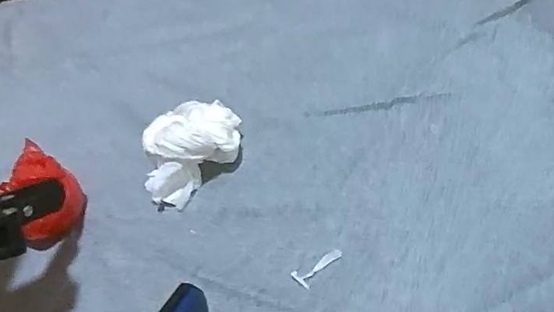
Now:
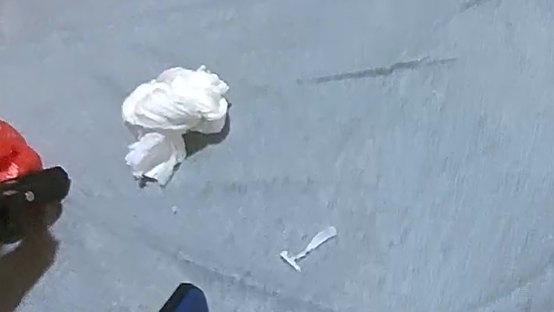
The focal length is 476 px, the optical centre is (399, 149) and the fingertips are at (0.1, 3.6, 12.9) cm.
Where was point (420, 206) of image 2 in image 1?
[419, 229]
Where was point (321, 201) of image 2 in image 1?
[329, 226]
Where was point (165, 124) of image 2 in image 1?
[183, 154]
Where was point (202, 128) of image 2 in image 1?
[217, 158]
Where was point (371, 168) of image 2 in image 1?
[374, 195]
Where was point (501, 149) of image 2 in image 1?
[492, 177]
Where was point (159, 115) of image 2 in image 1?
[178, 146]
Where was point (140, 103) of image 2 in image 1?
[159, 134]
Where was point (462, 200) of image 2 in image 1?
[456, 224]
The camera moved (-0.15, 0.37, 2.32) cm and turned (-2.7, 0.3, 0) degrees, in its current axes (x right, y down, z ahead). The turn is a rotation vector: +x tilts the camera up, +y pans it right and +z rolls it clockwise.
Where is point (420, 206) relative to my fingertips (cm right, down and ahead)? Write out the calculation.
Same point in image 1: (419, 229)
Lens distortion: small
With the camera's turn undone = (419, 229) rotated by (2.7, -0.3, 0) degrees = (416, 206)
Parallax in x = 416 - 420 = -4 px, too small to triangulate
Depth ≈ 20.5 cm
Right of the camera = (x - centre x) · depth / focal length = (420 - 399) · 20.5 / 476 = 0.9 cm
Down from the camera = (y - centre y) · depth / focal length = (206 - 149) · 20.5 / 476 = 2.5 cm
From the fingertips = (right, down, depth) - fingertips = (0.9, 2.5, 20.5) - (0.1, 3.6, 12.9) = (0.8, -1.1, 7.6) cm
Would closing now pinch that exact spot? no
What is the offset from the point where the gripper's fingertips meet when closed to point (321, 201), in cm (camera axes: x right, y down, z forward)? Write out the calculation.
Same point in image 1: (329, 226)
Lens distortion: small
With the camera's turn undone = (329, 226) rotated by (2.7, -0.3, 0) degrees = (327, 203)
Parallax in x = 327 - 321 = 6 px, too small to triangulate
Depth ≈ 21.1 cm
Right of the camera = (x - centre x) · depth / focal length = (321 - 399) · 21.1 / 476 = -3.5 cm
Down from the camera = (y - centre y) · depth / focal length = (201 - 149) · 21.1 / 476 = 2.3 cm
From the fingertips = (right, down, depth) - fingertips = (-3.5, 2.3, 21.1) - (0.1, 3.6, 12.9) = (-3.6, -1.3, 8.2) cm
Would closing now pinch that exact spot? no
